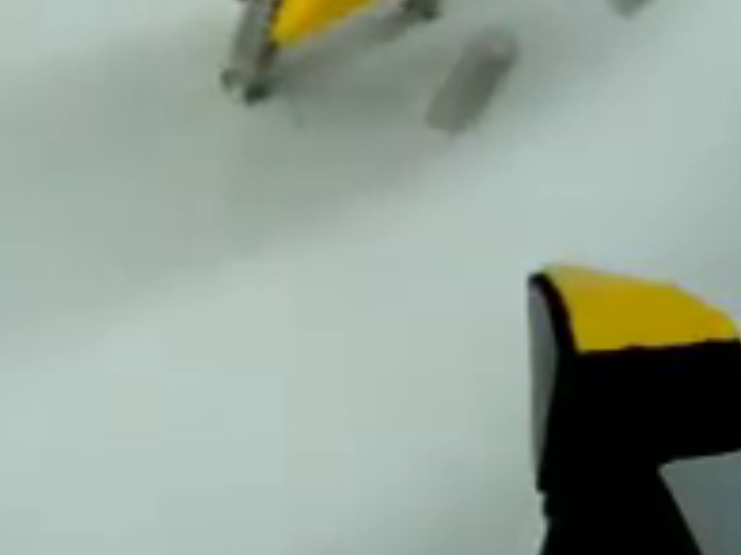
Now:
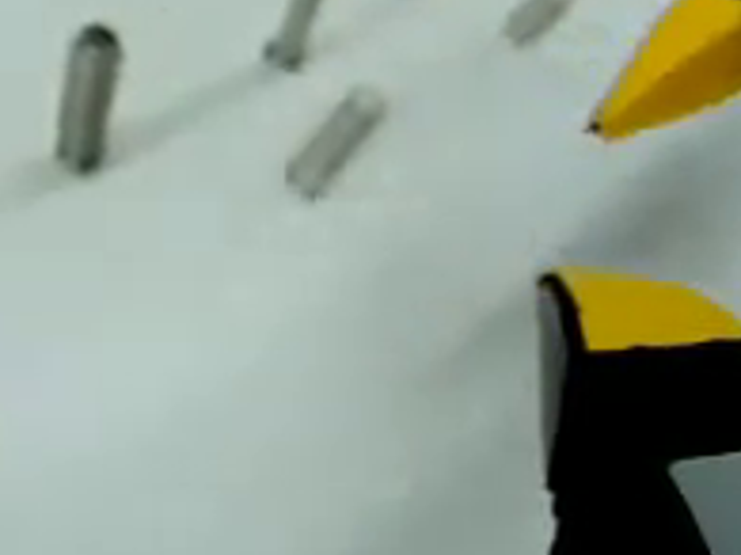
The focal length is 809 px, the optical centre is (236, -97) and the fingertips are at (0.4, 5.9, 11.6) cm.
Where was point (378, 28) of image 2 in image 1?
[484, 0]
